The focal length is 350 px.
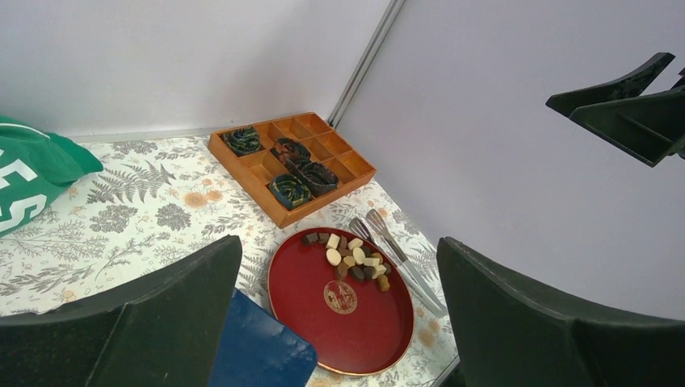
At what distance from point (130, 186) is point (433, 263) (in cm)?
67.4

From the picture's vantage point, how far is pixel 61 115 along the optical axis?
0.608m

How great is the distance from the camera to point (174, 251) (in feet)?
1.893

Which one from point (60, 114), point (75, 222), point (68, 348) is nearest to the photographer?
point (68, 348)

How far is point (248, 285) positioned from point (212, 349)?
1.657 feet

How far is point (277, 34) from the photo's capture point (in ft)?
2.508

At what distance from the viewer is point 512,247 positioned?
84.8 centimetres

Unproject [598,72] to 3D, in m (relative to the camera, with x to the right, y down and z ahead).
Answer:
(0.500, -0.245, 0.674)

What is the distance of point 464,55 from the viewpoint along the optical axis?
836 mm

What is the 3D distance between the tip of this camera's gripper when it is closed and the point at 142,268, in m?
0.504

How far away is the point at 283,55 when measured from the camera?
0.818m

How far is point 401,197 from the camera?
1.033 m

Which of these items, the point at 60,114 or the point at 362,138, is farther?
the point at 362,138

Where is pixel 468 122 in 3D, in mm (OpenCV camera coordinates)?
(310, -186, 862)

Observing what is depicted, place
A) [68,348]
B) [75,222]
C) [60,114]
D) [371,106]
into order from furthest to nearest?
[371,106] → [60,114] → [75,222] → [68,348]

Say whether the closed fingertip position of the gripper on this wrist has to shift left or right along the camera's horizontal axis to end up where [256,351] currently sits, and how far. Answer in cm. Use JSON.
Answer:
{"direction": "left", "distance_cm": 11.7}

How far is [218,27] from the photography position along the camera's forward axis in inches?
26.36

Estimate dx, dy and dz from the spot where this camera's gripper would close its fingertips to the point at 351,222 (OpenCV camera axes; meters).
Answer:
(0.019, 0.040, 0.677)

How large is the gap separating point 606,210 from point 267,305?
2.295 feet

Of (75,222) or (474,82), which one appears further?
(474,82)

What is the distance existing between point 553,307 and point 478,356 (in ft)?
0.130

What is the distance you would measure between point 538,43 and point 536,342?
0.838 metres

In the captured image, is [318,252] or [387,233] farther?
[387,233]

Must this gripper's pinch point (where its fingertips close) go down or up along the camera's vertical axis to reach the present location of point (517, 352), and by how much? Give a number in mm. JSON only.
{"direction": "down", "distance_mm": 18}

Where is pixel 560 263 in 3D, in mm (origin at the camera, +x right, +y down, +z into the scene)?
(492, 151, 785)

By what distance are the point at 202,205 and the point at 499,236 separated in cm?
69.5

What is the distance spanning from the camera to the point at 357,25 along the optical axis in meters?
0.899
